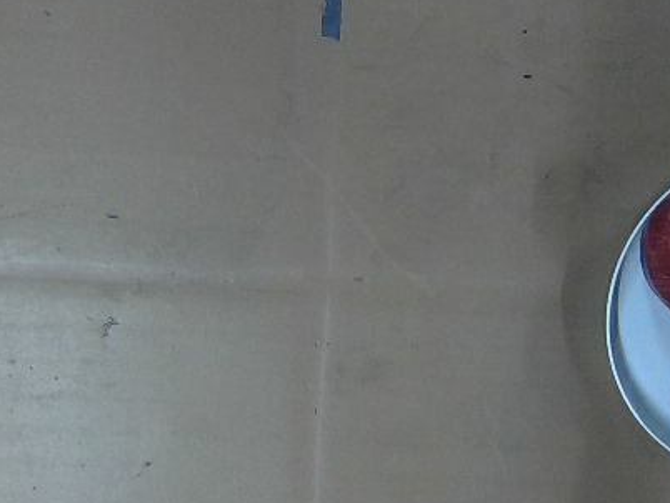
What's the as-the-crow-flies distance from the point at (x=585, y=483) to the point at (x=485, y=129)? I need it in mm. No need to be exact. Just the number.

212

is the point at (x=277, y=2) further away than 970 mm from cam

no

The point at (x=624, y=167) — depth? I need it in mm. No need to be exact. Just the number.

436

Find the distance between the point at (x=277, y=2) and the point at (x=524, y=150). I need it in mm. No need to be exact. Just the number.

156

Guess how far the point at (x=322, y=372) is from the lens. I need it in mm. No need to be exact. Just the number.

435

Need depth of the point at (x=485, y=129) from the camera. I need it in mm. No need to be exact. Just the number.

432

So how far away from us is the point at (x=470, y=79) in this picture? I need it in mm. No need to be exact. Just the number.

430

